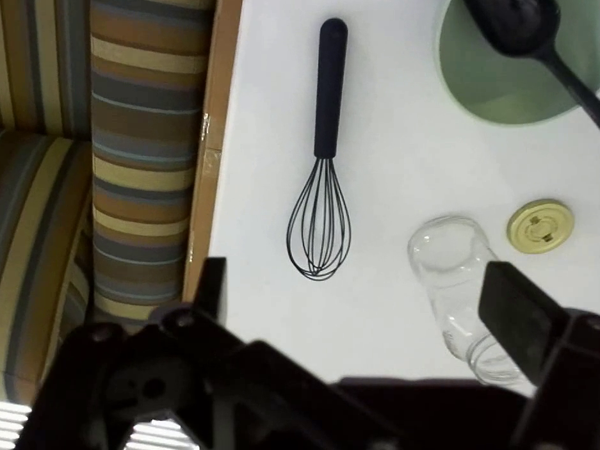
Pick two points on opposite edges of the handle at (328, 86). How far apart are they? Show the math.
Actual span ~ 12.7 cm
Opposite edges: (322, 157), (335, 18)
Span in the image = sqrt((335 - 322)**2 + (157 - 18)**2) = 140 px
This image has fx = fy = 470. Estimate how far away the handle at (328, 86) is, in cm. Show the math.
Distance = focal length * actual span / span in the image = 470 * 12.7 / 140 = 42.6 cm
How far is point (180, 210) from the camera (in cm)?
58.4
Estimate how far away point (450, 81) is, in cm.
37.4
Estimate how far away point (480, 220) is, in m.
0.521
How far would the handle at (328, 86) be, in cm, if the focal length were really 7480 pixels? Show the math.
Distance = focal length * actual span / span in the image = 7480 * 12.7 / 140 = 678.5 cm
